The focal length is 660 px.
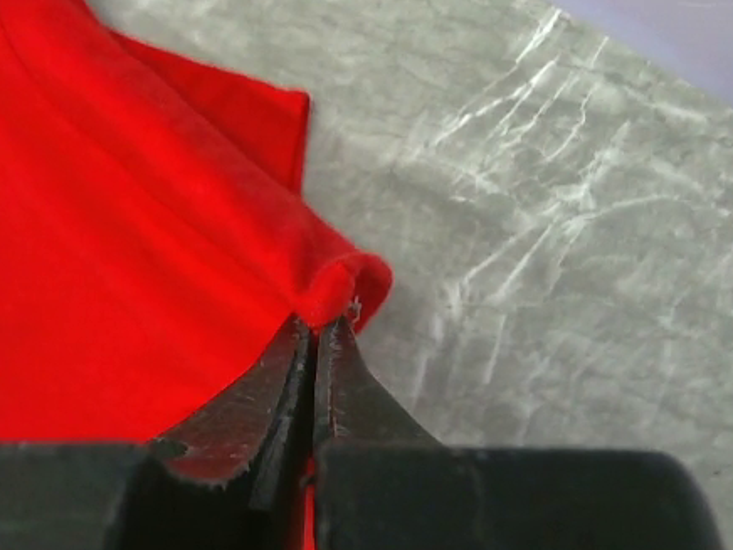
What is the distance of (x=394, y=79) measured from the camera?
0.823 feet

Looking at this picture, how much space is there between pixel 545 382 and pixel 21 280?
0.196 m

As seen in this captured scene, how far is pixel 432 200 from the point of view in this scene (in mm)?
251

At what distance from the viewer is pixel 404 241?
0.820 feet

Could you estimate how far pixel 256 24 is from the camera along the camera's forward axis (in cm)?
24.6

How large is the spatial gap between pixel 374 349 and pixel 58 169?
0.431ft

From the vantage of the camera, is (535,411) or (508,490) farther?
(535,411)

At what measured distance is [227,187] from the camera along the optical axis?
0.654 feet

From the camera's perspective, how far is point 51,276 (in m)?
0.231

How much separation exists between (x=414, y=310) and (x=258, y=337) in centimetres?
6.0

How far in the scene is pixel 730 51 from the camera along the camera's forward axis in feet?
0.850

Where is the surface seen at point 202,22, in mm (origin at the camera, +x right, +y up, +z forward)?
(-62, 96, 244)

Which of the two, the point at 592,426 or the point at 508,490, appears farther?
the point at 592,426

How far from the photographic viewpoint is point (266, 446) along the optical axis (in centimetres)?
7.7

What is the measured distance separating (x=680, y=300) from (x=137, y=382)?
0.678 feet

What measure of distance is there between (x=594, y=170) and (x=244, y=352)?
5.90 inches

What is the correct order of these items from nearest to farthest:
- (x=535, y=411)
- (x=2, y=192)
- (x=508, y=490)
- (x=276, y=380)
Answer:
(x=508, y=490) → (x=276, y=380) → (x=2, y=192) → (x=535, y=411)

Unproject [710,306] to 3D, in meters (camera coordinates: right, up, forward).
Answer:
(0.134, -0.012, 0.262)

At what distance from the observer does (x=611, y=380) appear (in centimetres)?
25.7

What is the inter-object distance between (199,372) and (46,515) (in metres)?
0.205

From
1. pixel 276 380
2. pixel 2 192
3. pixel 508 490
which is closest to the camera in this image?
pixel 508 490

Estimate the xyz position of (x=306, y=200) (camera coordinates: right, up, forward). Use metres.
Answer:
(-0.023, 0.028, 0.246)
